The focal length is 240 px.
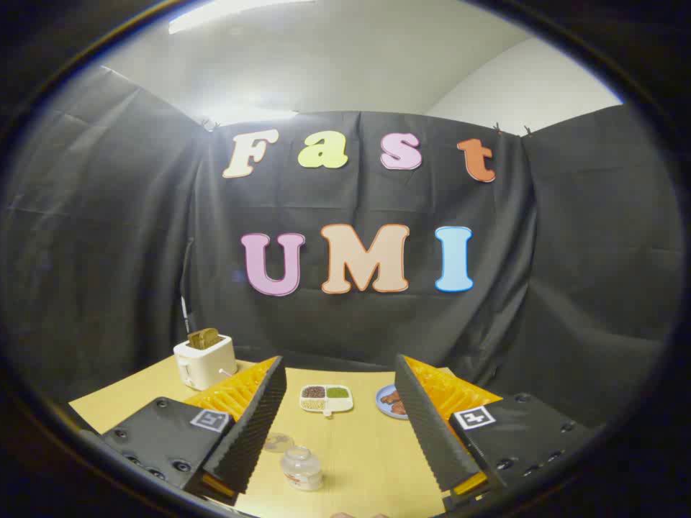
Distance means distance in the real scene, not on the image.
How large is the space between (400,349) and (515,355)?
546mm

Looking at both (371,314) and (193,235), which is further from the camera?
(193,235)

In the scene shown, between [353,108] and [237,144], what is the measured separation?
69.7cm

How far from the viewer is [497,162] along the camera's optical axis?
0.891 metres

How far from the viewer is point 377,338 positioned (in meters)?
0.895

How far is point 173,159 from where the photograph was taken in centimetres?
90.2

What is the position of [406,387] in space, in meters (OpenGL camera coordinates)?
(0.034, -0.083, -0.111)

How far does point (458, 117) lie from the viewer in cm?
101.9

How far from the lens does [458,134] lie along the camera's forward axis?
36.63 inches

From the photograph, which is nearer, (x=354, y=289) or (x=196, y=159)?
(x=354, y=289)

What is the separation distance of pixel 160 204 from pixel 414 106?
1.478 meters

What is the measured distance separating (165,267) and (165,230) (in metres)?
0.216

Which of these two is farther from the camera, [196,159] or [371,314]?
[196,159]

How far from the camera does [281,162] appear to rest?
103.6 cm

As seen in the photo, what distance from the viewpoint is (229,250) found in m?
1.032

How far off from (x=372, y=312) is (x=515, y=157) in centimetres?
112.8

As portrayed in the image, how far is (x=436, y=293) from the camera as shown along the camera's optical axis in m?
0.865

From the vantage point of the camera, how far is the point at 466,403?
77mm

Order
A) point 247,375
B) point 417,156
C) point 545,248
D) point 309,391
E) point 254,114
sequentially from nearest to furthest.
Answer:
point 247,375 → point 309,391 → point 545,248 → point 417,156 → point 254,114

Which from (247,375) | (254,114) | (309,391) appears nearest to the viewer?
(247,375)

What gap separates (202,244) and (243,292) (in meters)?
0.375

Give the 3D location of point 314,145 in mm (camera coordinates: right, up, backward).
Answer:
(-152, 636, -1023)

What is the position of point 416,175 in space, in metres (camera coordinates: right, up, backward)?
(0.306, 0.417, -0.937)
